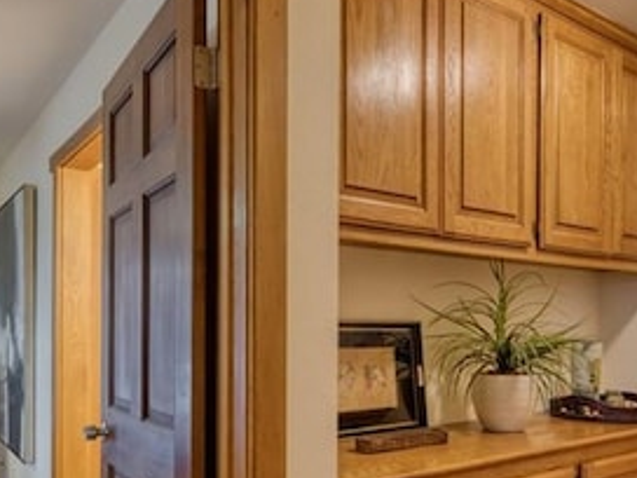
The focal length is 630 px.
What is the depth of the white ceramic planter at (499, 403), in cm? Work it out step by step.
Opposite edges: (471, 403), (536, 403)
Physical size ≈ 21.4 cm
Size in the image = 536 − 471 = 65 px
Depth = focal length × physical size ÷ size in the image = 630 × 21.4 ÷ 65 = 207.4 cm
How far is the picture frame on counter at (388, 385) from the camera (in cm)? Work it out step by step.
Opposite edges: (382, 322), (382, 431)
Physical size ≈ 35.6 cm
Size in the image = 431 − 322 = 109 px
Depth = focal length × physical size ÷ size in the image = 630 × 35.6 ÷ 109 = 205.8 cm
